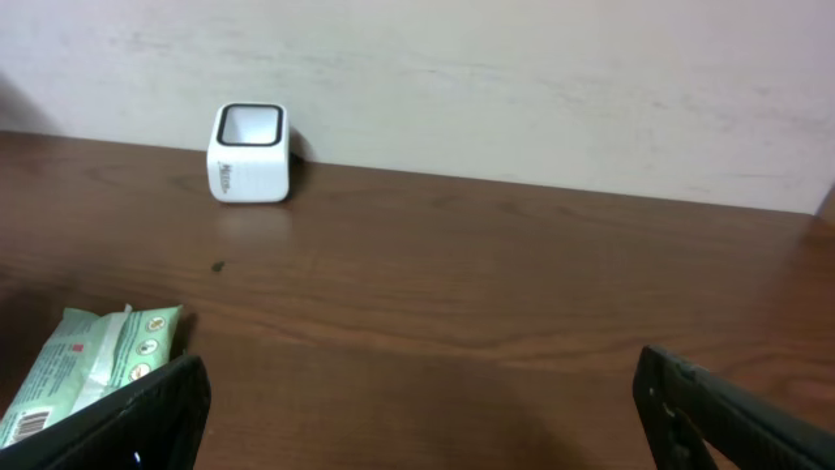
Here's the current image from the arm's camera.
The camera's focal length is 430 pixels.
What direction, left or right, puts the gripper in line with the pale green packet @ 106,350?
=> Should be left.
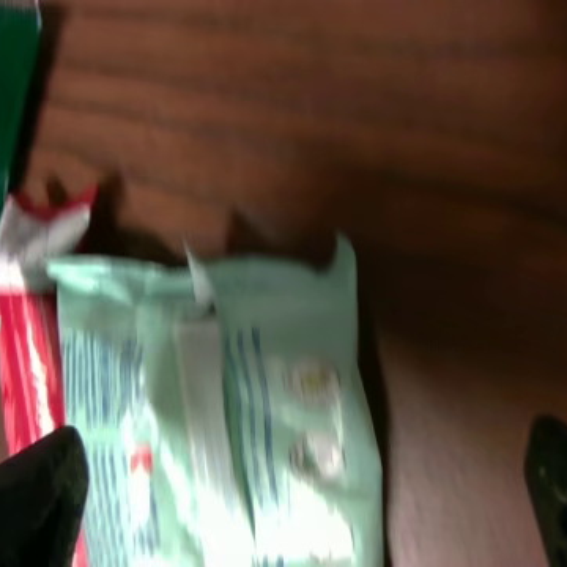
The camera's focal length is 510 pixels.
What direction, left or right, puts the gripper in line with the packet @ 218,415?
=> Should be left.
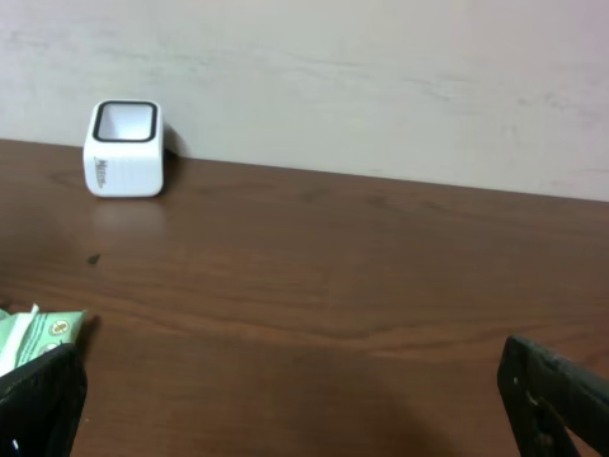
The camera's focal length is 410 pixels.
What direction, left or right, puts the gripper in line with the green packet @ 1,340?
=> Should be left.
